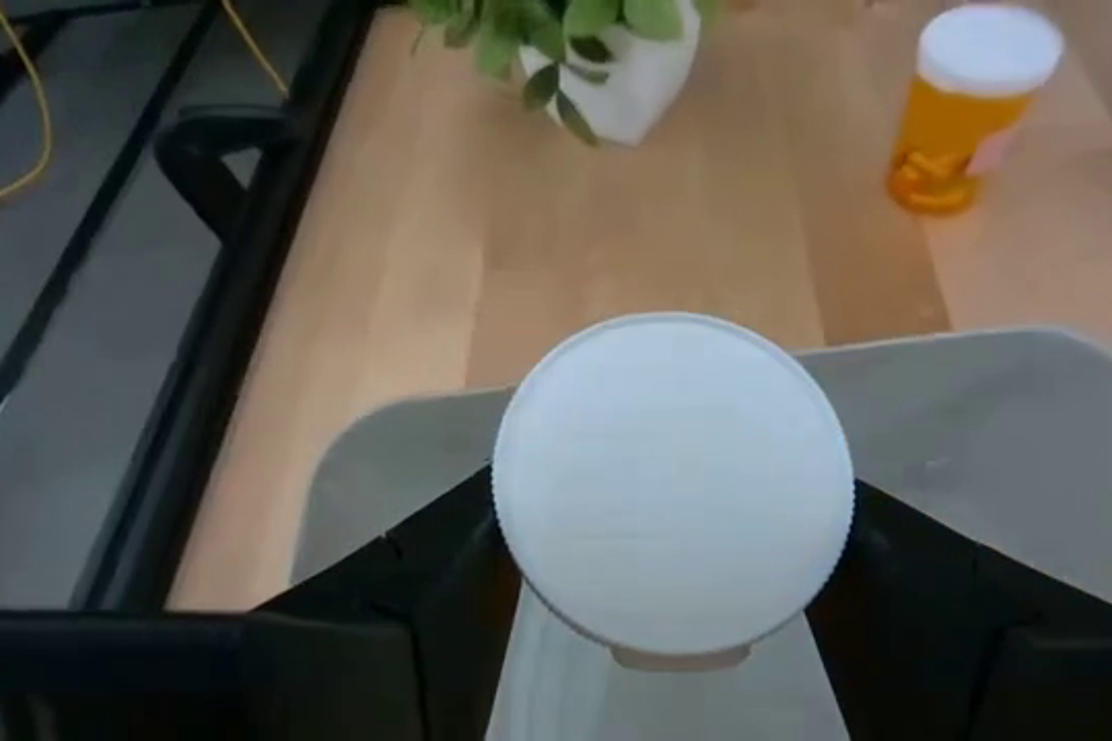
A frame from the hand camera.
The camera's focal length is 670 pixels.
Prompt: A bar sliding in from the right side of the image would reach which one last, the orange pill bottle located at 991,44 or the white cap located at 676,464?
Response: The white cap.

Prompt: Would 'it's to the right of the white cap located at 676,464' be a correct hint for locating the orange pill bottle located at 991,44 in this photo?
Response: Yes.

